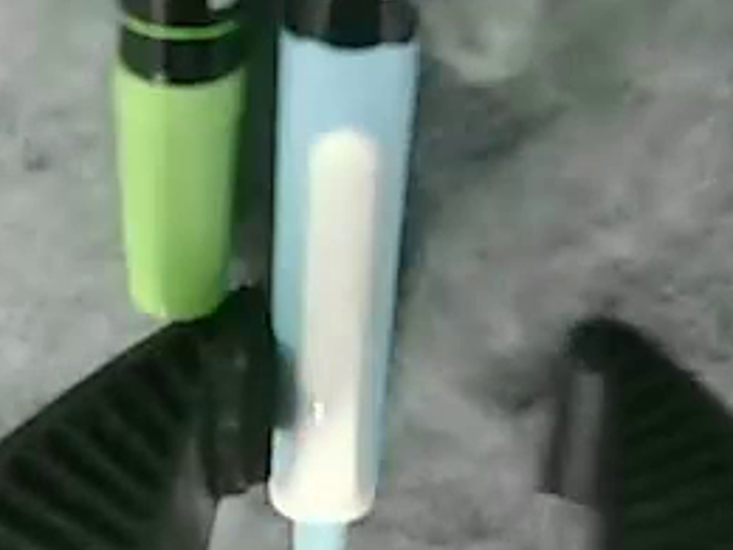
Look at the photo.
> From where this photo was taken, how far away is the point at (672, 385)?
11 cm
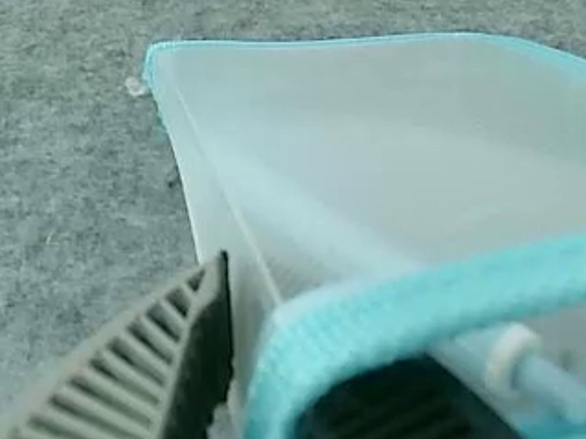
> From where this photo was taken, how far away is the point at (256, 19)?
34 cm
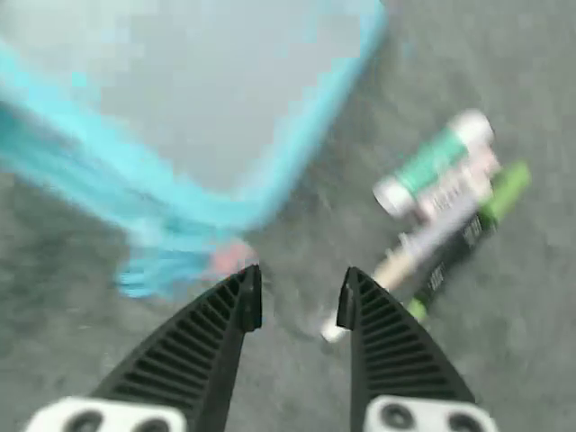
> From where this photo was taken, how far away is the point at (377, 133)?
27 cm
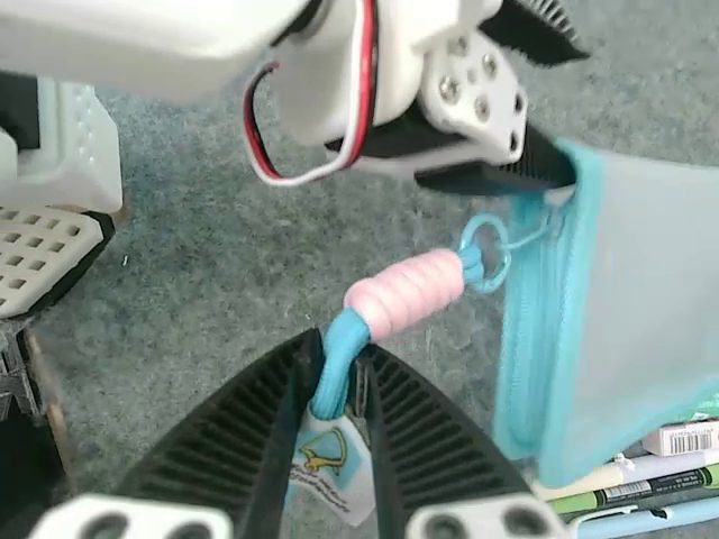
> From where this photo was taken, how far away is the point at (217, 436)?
9 cm
